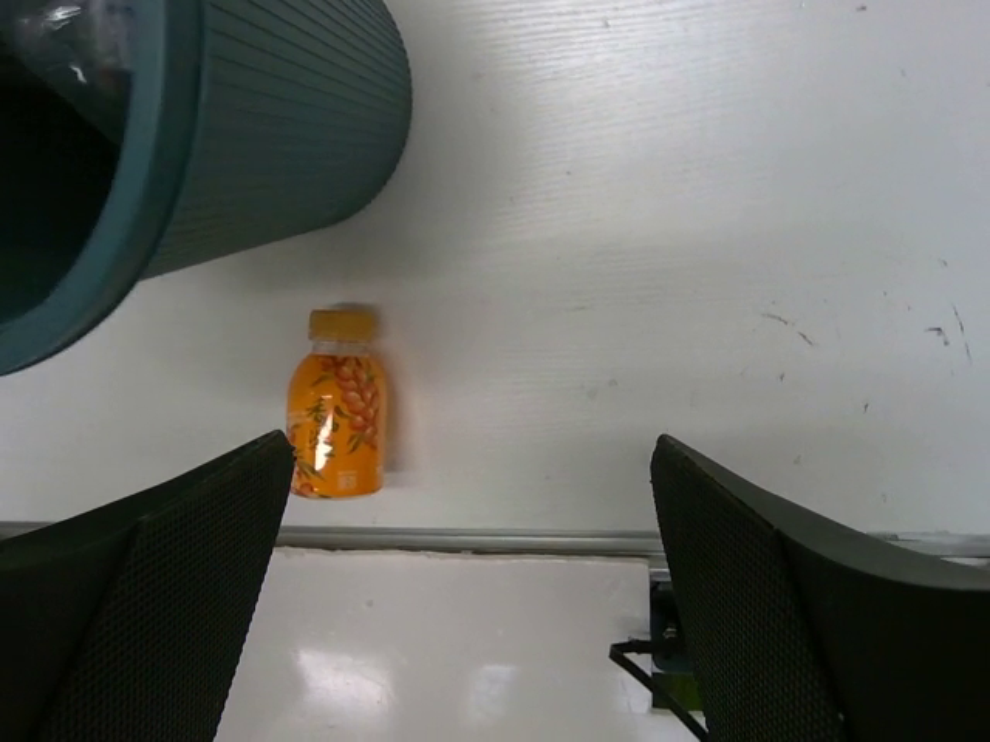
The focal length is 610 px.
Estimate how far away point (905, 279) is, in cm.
33.1
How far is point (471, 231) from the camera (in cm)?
37.7
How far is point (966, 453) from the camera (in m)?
0.351
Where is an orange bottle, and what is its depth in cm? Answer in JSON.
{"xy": [337, 404], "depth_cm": 37.1}
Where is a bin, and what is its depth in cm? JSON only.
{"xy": [279, 139], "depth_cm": 20.9}
